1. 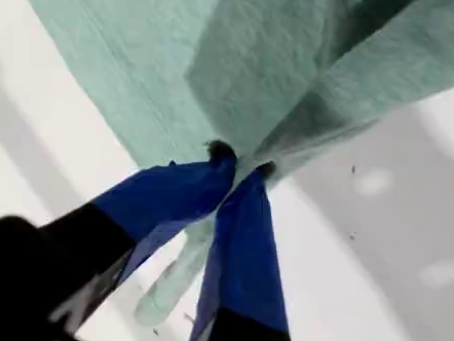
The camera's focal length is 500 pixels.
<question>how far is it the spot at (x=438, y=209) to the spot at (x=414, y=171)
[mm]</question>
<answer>14 mm</answer>
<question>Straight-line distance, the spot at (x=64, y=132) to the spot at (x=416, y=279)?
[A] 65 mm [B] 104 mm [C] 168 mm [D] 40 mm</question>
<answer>C</answer>
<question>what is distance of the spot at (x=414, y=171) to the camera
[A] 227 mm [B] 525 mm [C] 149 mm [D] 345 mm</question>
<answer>C</answer>
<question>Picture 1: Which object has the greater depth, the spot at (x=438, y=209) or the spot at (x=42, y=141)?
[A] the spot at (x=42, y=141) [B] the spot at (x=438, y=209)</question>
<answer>A</answer>
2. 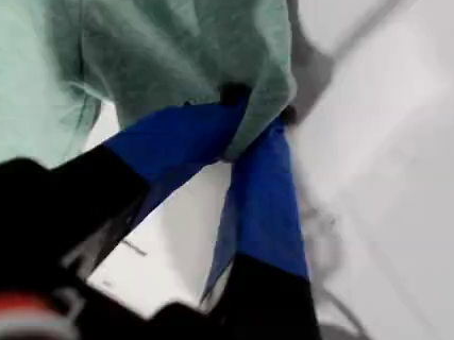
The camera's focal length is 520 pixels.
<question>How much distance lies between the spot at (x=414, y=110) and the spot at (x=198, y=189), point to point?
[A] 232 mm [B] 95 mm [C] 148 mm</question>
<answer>B</answer>
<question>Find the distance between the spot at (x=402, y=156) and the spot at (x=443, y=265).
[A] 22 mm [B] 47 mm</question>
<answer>B</answer>
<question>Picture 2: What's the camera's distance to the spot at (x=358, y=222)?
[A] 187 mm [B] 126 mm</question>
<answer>A</answer>
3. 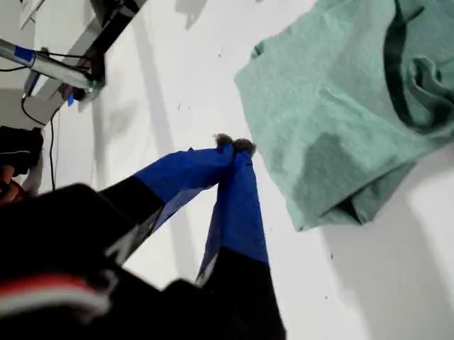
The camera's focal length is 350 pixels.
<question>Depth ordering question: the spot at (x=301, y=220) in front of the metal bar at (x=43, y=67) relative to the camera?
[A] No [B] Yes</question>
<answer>B</answer>
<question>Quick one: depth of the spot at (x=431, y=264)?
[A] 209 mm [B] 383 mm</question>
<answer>A</answer>
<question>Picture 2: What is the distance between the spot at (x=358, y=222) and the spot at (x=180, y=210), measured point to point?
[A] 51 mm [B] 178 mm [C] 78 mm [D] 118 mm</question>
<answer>C</answer>
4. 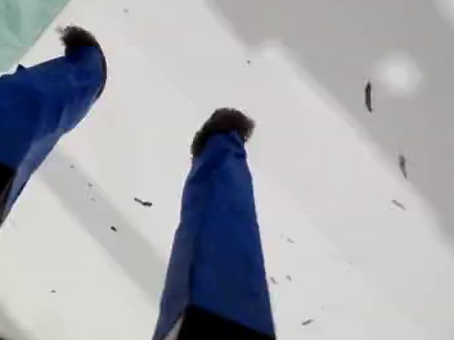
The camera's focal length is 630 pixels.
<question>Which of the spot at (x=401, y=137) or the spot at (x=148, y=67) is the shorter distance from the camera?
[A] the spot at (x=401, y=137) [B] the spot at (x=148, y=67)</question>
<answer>A</answer>
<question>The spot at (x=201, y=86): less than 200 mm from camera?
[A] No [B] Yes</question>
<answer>A</answer>
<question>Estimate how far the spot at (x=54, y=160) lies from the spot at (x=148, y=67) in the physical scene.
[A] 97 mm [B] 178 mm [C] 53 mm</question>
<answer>A</answer>
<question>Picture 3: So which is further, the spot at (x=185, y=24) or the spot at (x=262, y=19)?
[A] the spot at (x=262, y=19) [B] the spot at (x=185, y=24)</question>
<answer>B</answer>
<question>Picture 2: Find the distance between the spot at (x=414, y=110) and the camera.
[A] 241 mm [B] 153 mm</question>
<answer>B</answer>
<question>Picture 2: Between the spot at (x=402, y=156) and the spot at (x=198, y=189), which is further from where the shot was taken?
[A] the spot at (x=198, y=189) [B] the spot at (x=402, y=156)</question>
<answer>A</answer>
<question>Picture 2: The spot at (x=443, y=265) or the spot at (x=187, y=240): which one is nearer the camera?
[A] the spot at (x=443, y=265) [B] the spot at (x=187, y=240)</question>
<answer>A</answer>
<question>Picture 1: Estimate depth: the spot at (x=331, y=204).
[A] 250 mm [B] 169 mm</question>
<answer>B</answer>
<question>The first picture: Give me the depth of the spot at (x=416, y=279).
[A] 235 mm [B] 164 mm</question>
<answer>B</answer>
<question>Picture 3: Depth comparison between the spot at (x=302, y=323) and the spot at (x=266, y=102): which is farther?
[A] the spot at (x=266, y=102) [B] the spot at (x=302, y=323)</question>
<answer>A</answer>
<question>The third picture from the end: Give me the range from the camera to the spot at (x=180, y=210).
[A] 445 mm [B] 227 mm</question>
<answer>B</answer>
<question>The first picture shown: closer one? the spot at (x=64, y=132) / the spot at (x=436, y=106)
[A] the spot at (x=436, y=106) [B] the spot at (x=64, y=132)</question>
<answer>A</answer>
